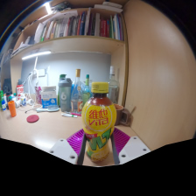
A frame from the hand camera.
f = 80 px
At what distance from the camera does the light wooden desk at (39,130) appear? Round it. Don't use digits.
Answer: twenty-four centimetres
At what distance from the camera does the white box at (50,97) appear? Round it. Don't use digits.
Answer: forty-eight centimetres
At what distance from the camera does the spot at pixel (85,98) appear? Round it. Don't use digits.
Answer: forty-nine centimetres
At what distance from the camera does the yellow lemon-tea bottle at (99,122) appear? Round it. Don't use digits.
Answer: ten centimetres
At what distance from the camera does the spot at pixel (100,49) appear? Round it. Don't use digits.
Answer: fifty centimetres
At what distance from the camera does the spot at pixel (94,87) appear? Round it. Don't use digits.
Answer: ten centimetres
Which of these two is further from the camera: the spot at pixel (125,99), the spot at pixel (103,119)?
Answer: the spot at pixel (125,99)
